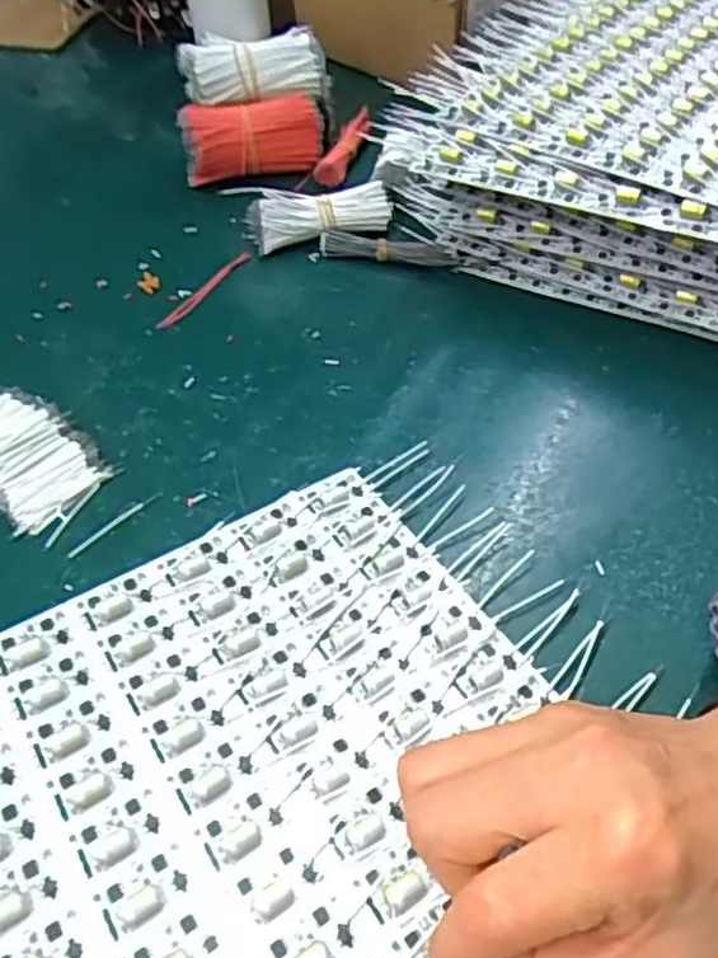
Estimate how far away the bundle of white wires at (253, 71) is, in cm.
54.4
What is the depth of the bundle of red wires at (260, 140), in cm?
54.8
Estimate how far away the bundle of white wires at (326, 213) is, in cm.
51.3
